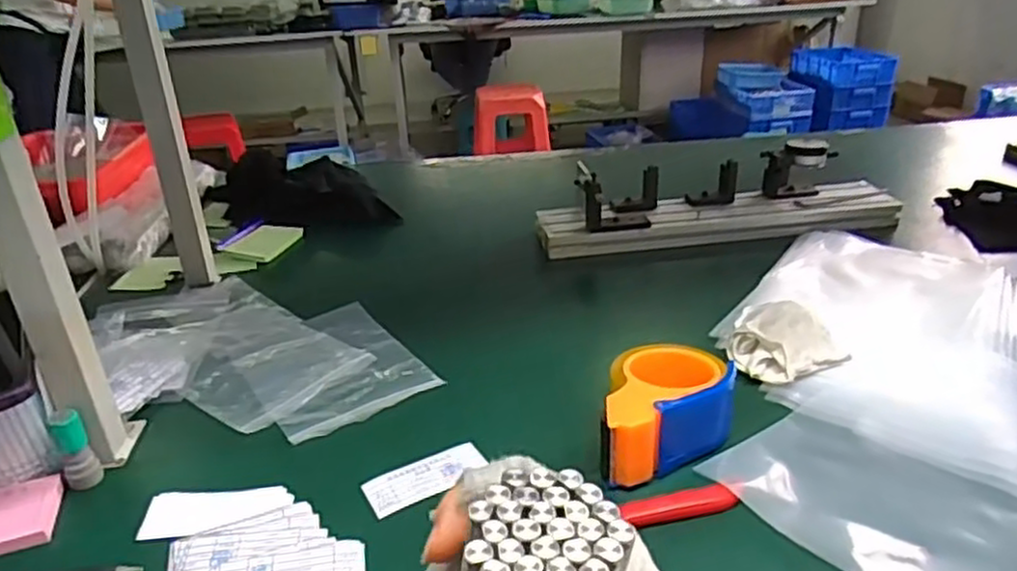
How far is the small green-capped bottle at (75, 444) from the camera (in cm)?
57.0
